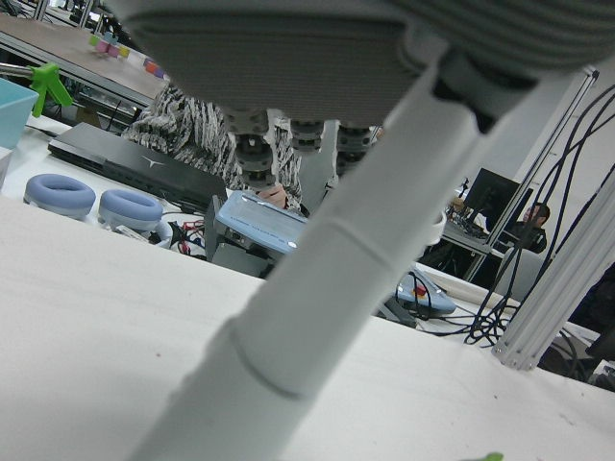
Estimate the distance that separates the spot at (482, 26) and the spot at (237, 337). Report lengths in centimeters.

5.9 cm

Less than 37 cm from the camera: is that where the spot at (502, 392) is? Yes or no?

no

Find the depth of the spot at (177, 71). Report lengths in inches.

3.6 in

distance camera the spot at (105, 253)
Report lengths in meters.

0.406 m

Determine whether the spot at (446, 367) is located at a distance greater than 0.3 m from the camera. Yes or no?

yes

